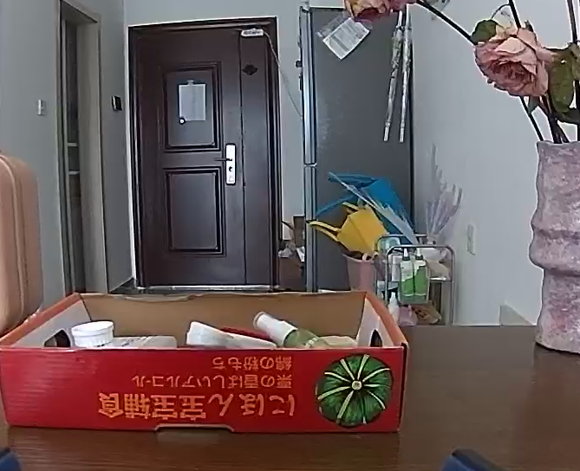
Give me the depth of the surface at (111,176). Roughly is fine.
458 centimeters from the camera.
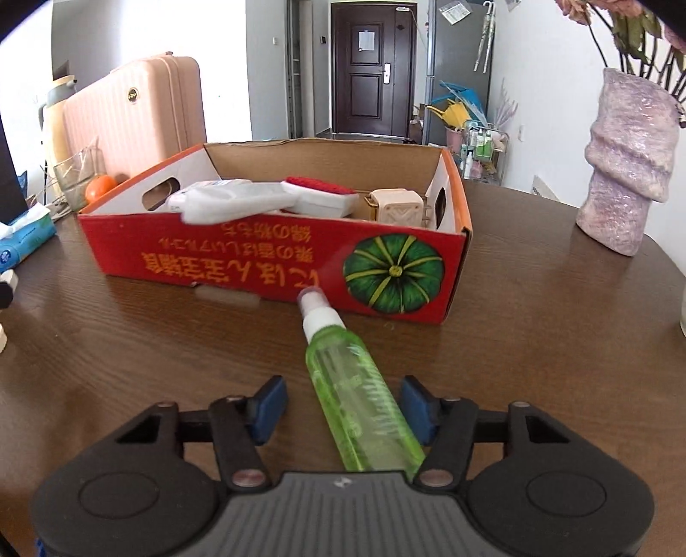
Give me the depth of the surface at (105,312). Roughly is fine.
22 centimeters from the camera.
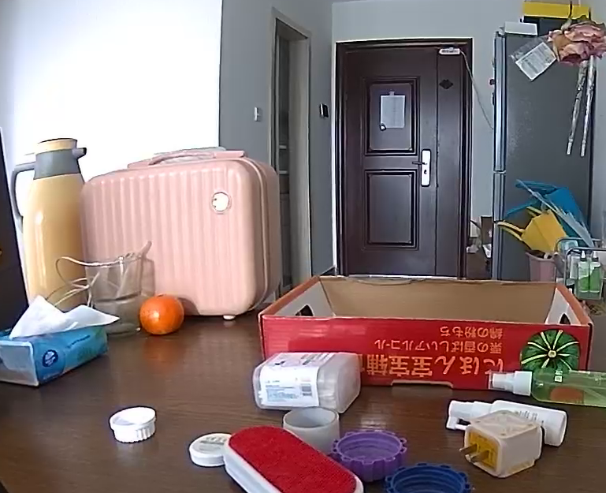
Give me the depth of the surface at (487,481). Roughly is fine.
37 centimeters from the camera.
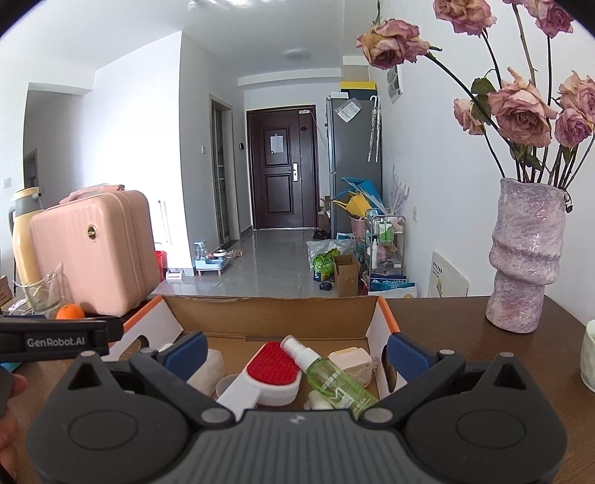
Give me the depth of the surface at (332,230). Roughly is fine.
302 centimeters from the camera.
